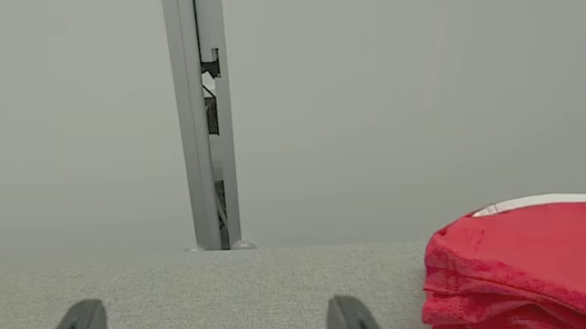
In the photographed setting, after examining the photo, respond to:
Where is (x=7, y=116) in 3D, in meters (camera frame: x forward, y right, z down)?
(0.649, -0.356, -0.062)

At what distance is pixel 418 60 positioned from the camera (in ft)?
2.15

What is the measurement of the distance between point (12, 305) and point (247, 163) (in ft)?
1.23

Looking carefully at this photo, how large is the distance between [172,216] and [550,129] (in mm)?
459

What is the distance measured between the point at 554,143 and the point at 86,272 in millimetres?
545

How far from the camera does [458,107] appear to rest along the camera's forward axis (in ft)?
2.20

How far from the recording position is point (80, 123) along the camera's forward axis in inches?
25.97

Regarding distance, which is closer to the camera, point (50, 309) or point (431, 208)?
point (50, 309)

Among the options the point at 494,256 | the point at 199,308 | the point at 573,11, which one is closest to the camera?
the point at 494,256

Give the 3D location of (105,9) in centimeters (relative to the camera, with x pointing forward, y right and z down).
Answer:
(62.2, -21.5, -17.7)

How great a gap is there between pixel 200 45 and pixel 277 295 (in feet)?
1.24

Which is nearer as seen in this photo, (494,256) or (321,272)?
(494,256)

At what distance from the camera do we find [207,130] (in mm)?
688

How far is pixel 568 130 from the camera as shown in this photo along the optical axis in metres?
0.68

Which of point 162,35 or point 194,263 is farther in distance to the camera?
point 162,35

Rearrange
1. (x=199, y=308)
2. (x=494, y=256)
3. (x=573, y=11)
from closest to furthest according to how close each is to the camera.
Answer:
(x=494, y=256), (x=199, y=308), (x=573, y=11)

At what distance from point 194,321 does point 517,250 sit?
0.19 meters

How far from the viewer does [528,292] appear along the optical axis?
24.3cm

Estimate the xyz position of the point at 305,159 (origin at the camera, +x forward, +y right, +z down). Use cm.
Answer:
(69.4, 1.2, -0.5)

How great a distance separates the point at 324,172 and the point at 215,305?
1.200 ft

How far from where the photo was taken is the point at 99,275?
40.3 centimetres

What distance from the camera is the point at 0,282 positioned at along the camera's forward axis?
400mm

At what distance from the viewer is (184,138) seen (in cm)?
67.6
